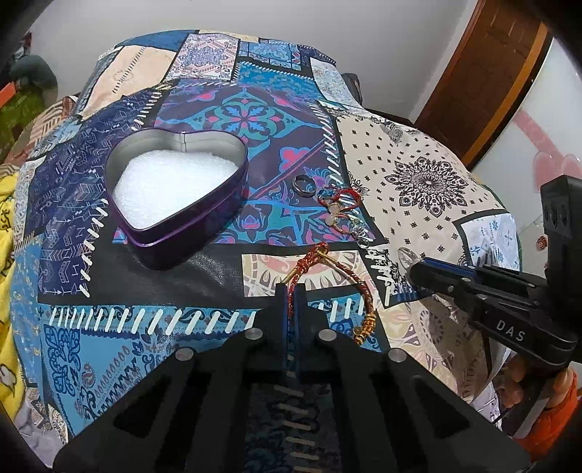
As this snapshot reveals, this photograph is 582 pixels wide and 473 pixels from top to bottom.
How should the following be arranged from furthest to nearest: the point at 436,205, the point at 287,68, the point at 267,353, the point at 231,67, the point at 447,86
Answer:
1. the point at 447,86
2. the point at 287,68
3. the point at 231,67
4. the point at 436,205
5. the point at 267,353

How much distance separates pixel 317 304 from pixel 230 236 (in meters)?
0.066

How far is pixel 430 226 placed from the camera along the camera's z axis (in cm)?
18.7

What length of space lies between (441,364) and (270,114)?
0.263 m

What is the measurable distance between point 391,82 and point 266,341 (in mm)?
2029

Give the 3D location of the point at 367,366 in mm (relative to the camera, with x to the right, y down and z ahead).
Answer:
(24, 43, 60)

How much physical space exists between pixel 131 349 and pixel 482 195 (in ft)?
1.129

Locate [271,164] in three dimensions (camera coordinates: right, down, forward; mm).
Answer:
(-17, -60, 184)

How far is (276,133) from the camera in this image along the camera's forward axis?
0.643 ft

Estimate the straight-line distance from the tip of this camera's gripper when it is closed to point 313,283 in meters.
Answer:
0.014

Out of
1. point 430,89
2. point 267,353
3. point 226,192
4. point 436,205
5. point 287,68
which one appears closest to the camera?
point 267,353

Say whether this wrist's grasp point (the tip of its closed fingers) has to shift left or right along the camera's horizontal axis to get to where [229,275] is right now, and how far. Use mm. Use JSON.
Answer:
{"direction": "left", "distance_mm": 34}

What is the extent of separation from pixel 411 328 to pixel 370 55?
69.87 inches

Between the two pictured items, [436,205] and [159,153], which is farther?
[436,205]

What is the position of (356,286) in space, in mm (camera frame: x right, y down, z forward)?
(42, 34, 139)

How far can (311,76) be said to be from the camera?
0.519m

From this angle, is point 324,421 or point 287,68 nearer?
point 324,421

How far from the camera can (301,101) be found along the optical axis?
249mm

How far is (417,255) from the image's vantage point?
0.177m

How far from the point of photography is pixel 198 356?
6.7 cm

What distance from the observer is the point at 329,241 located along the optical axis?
0.156 metres

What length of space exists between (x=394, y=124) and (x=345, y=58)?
4.547 ft

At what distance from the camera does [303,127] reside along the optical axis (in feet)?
0.685

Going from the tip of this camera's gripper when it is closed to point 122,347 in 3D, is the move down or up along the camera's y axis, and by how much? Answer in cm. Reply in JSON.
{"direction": "down", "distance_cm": 2.1}

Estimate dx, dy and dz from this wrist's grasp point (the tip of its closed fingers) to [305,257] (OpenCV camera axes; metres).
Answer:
(0.009, -0.020, 0.012)

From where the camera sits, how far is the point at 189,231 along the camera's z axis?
0.106m

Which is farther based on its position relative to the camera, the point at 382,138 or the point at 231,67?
the point at 231,67
